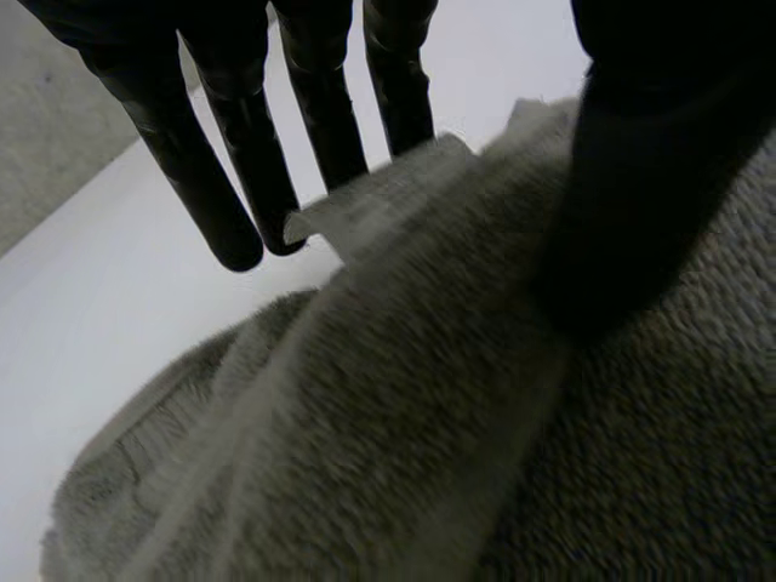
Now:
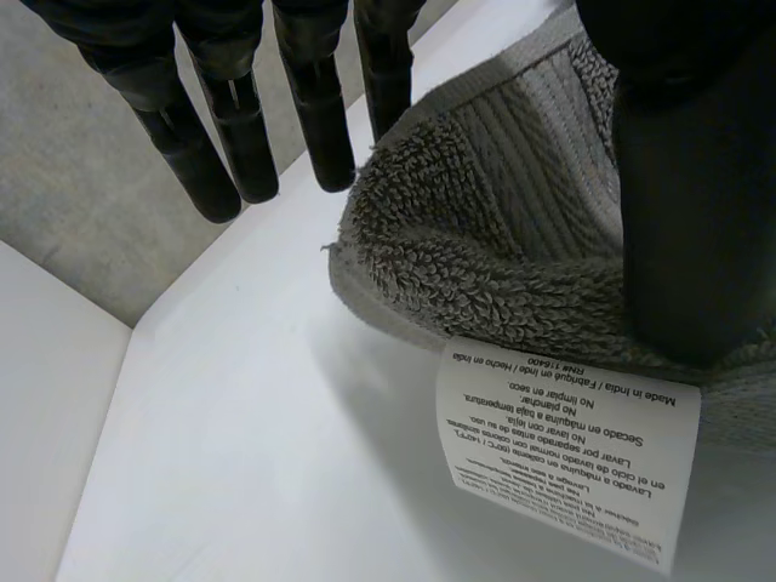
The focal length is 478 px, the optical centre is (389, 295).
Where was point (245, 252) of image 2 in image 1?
[35, 292]
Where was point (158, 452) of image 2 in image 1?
out of view
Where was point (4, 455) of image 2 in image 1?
out of view
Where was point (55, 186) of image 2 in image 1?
out of view
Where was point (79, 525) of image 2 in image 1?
out of view
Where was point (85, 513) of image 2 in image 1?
out of view
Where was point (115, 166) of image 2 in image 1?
out of view
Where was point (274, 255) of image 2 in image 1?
[66, 311]
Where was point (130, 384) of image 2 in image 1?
out of view
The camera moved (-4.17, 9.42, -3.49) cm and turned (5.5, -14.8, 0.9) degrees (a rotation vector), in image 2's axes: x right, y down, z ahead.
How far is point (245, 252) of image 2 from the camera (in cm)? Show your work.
In image 1: (35, 292)
Lens distortion: small
Without the rotation = (35, 292) rotated by (-5.5, 14.8, -0.9) degrees = (198, 339)
Disparity in y = 339 − 252 = 87 px
Pixels from centre = 339 − 295 = 44 px
Depth = (focal length × move down − pixels from centre × move ahead) / disparity = (478 × 9.42 − 44 × (-3.49)) / 87 = (4502.76 − (-153.56)) / 87 = 4656.32 / 87 = 53.5 cm
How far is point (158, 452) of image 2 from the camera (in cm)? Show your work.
In image 1: out of view, so can't triangulate
Depth by eye ≈ 32.9 cm
